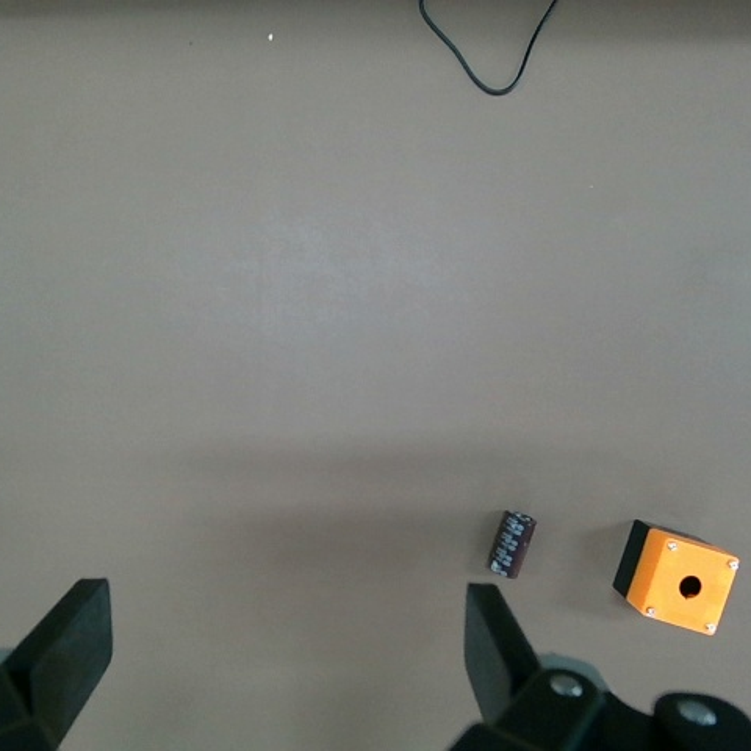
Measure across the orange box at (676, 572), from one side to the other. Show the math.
True size ≈ 8.4 cm
Edges: (661, 619), (689, 535)
Size in pixels = √((689 − 661)² + (619 − 535)²) = 89 px
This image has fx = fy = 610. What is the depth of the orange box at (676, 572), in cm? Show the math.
Distance = focal length × true size / size in pixels = 610 × 8.4 / 89 = 57.6 cm
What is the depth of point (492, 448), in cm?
61.5
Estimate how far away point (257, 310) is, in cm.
61.1
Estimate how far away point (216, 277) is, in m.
0.610
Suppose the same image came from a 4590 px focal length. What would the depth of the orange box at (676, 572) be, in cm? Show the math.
Distance = focal length × true size / size in pixels = 4590 × 8.4 / 89 = 433.2 cm
